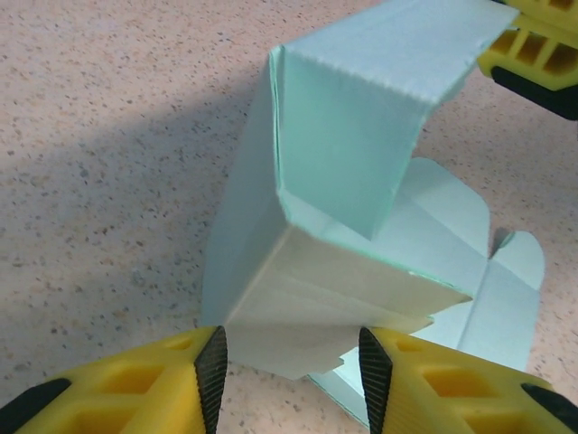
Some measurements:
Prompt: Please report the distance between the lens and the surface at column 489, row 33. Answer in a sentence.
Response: It's 4.2 inches away.

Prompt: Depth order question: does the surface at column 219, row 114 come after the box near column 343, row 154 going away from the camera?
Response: Yes.

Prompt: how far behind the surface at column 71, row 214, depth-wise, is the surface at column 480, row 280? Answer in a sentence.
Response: That's about 2.1 inches.

